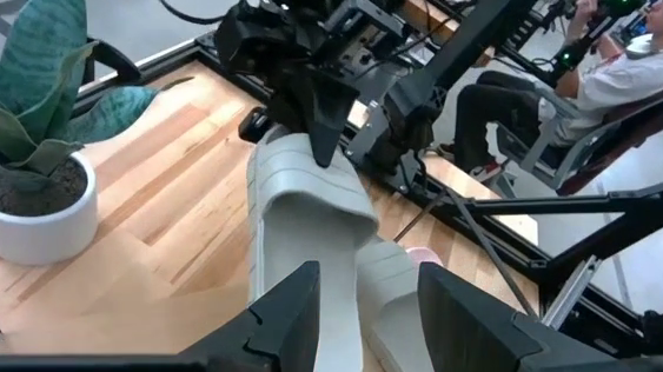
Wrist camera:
offset from gripper axis to the plant (centimeters; count left and down as positive) ... 22.8, -1.8
the plant distance from viewpoint (centimeters) ... 25.8
camera depth of the grey slide at [388, 270] (centimeters) ... 41.5
required lateral move for the grey slide at [388, 270] ... right
